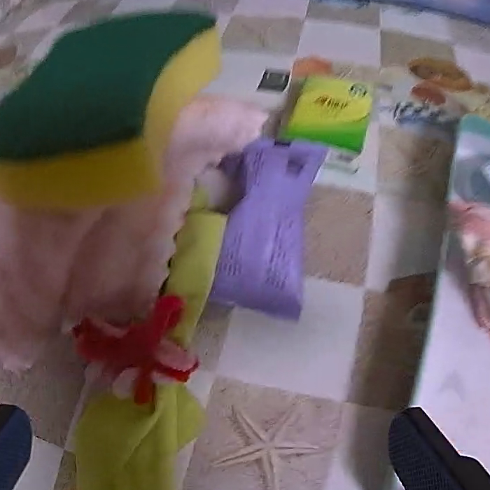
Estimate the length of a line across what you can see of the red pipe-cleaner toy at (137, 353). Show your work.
True size ≈ 3.6 cm
Endpoints: (129, 324), (152, 401)
Apparent size = √((152 − 129)² + (401 − 324)²) = 80 px
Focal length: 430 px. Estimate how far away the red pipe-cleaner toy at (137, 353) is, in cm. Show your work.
Depth = focal length × true size / apparent size = 430 × 3.6 / 80 = 19.4 cm
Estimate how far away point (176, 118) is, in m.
0.152
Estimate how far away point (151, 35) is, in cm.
14.6
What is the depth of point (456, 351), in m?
0.193
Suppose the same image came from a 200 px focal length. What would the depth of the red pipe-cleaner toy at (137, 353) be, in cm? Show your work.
Depth = focal length × true size / apparent size = 200 × 3.6 / 80 = 9.0 cm
